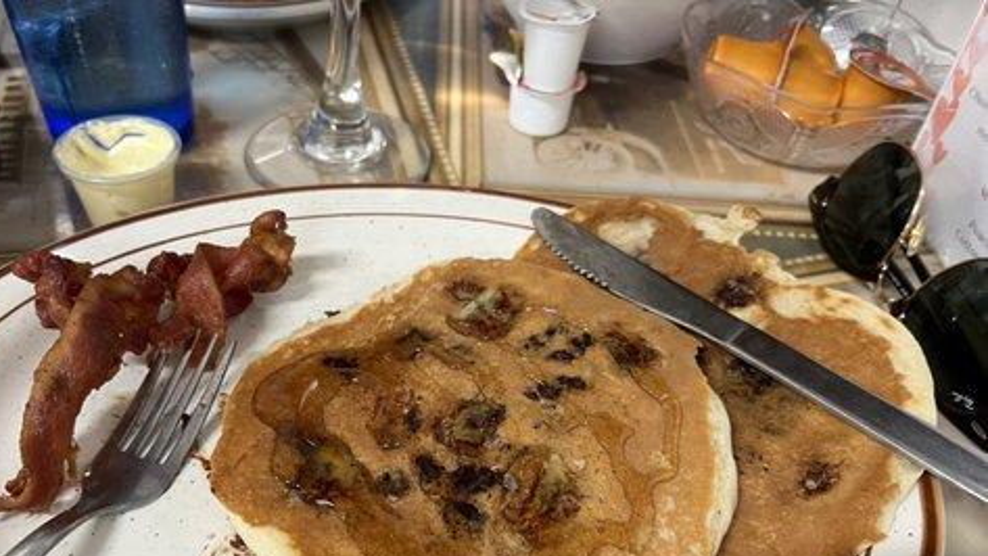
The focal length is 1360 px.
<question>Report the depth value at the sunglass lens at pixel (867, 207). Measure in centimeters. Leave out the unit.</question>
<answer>47.8</answer>
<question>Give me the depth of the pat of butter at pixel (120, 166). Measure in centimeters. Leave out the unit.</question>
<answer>47.2</answer>
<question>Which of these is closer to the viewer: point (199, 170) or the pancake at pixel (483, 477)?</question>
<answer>pancake at pixel (483, 477)</answer>
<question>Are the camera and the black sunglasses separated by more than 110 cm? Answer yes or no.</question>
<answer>no</answer>
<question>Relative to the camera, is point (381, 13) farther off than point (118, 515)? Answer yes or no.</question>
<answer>yes</answer>
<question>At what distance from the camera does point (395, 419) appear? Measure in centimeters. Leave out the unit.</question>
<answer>38.5</answer>
